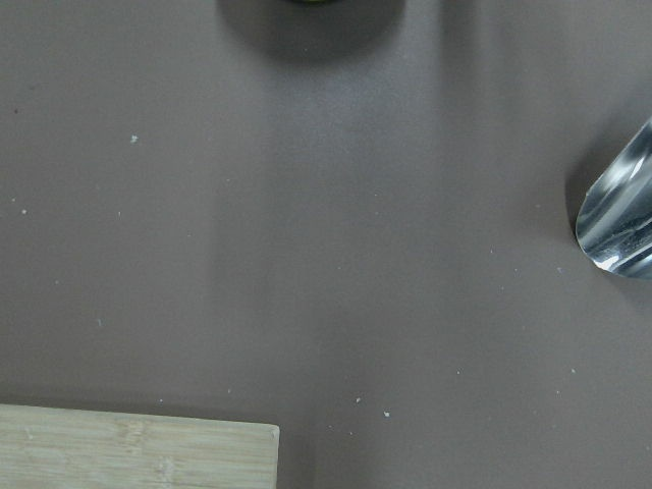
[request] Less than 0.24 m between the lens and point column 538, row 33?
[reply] No
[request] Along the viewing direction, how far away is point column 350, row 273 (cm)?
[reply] Somewhere near 30.8 cm.
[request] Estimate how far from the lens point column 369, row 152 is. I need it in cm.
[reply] I'd estimate 32.0 cm.
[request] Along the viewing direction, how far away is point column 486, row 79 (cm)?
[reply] Close to 32.6 cm.
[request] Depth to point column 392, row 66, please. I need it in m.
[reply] Looks like 0.329 m.
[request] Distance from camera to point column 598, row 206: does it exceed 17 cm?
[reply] Yes
